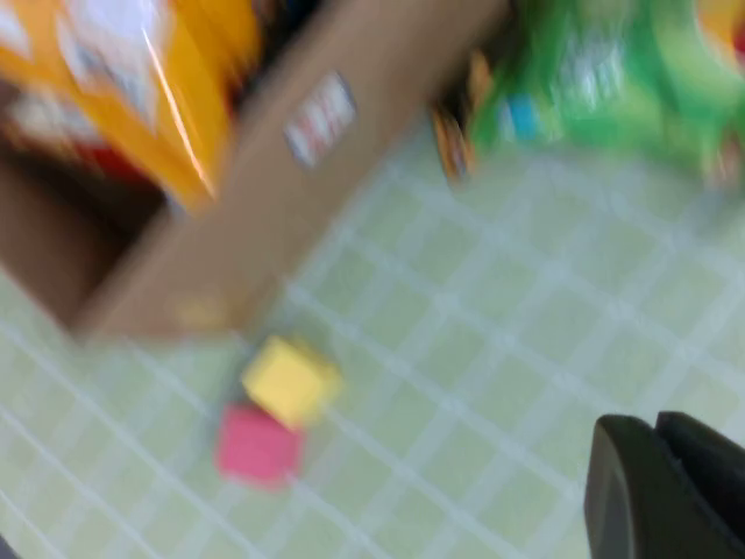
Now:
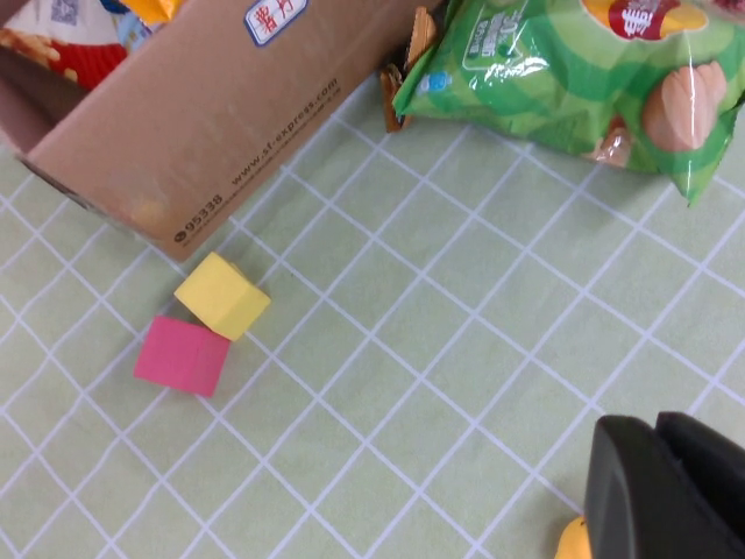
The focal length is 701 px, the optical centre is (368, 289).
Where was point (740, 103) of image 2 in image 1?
out of view
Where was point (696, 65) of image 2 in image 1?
out of view
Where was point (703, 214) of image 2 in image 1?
out of view
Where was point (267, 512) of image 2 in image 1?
out of view
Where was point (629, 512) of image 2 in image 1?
on the gripper
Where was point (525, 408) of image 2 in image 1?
hidden
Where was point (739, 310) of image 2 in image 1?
out of view
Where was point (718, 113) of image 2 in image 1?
out of view
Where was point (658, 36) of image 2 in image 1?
out of view
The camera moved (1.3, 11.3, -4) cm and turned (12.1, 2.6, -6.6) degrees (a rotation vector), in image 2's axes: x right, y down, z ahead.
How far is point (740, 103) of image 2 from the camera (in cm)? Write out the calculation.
In image 1: out of view, so can't triangulate
Depth by eye ≈ 37.3 cm
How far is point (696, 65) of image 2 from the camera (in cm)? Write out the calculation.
In image 1: out of view, so can't triangulate
Depth by eye ≈ 35.1 cm
